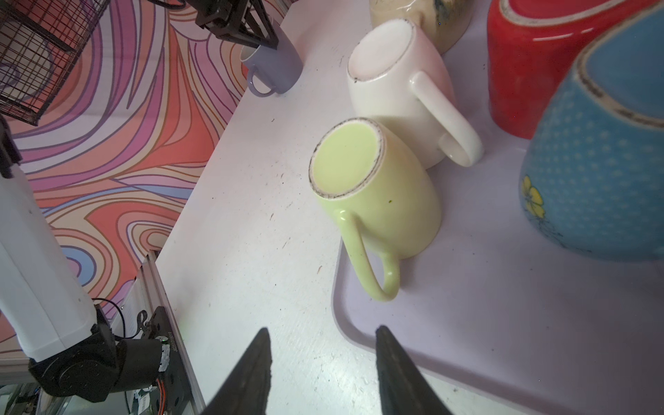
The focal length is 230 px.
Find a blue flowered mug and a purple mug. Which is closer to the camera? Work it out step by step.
Blue flowered mug: at (591, 193), depth: about 10.1 cm
Purple mug: at (275, 66), depth: about 40.8 cm
Depths: 10.1 < 40.8
Closer to the camera: blue flowered mug
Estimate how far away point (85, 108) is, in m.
0.461
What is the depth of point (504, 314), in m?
0.155
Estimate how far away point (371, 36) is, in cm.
17.8
